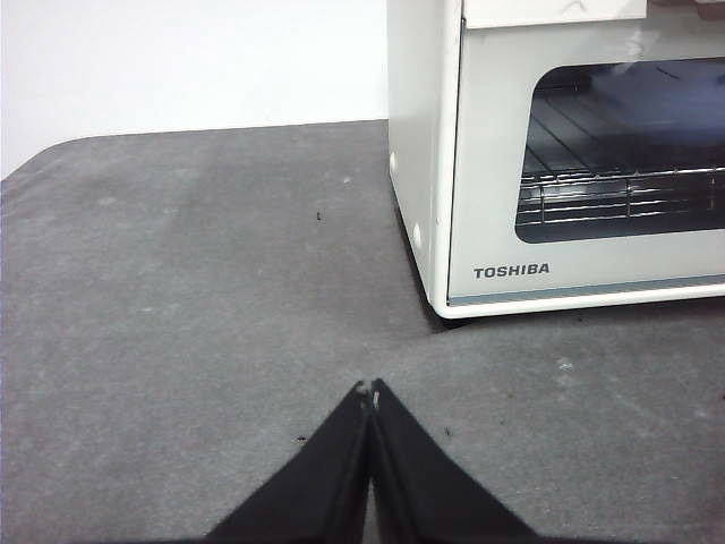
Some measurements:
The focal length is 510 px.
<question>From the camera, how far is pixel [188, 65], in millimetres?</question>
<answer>About 627mm from the camera.</answer>
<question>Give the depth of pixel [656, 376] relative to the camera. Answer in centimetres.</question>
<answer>Its depth is about 28.1cm.</answer>
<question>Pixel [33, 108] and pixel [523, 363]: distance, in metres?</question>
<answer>approx 0.661m</answer>
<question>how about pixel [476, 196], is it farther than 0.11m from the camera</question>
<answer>Yes.</answer>
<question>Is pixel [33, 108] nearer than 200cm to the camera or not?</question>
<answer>Yes.</answer>
